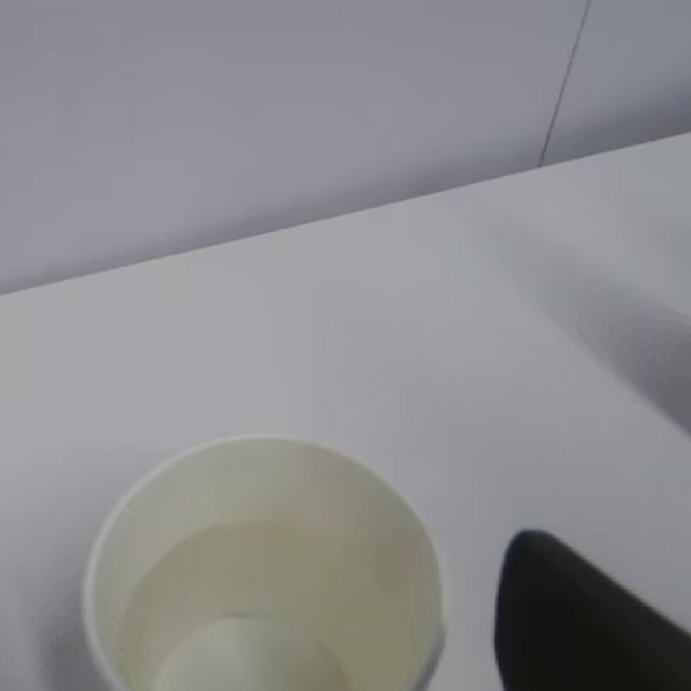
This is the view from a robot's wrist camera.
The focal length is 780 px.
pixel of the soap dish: not in the image
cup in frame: yes
